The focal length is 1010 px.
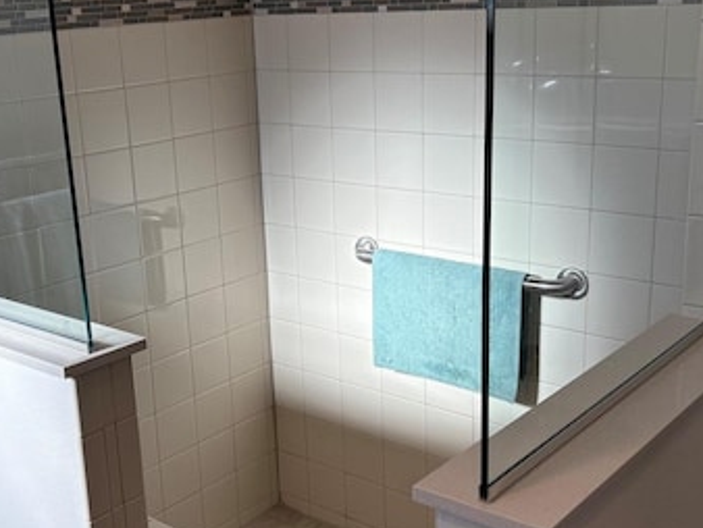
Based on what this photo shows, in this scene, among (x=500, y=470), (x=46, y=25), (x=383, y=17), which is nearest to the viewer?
(x=500, y=470)

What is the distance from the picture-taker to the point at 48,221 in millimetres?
1530

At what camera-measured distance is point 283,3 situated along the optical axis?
2649 mm

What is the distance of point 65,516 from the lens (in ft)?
5.08

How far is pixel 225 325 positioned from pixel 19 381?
4.16 ft

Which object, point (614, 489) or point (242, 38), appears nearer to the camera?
point (614, 489)

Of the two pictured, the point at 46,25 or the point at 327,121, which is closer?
the point at 46,25

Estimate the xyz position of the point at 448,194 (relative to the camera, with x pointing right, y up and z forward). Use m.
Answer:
(0.23, 0.17, 2.47)

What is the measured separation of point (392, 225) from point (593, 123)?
47.7 inches

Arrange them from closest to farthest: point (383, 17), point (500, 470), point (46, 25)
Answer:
point (500, 470) → point (46, 25) → point (383, 17)

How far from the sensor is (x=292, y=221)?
9.20ft

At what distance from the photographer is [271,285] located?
2912 mm

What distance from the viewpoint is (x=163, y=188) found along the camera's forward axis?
255 cm

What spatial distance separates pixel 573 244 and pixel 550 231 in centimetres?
8

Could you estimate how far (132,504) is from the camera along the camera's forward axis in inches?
62.2

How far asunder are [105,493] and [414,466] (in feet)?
4.35

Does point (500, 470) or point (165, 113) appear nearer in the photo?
point (500, 470)

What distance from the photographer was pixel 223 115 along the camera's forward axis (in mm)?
2690

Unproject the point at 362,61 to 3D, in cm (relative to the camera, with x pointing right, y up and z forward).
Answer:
(3, 51, 254)

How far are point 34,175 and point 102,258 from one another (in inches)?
35.1

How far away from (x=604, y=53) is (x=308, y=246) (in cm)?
150

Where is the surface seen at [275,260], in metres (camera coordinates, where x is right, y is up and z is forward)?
(-0.22, 0.01, 2.88)

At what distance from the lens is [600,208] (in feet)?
4.74
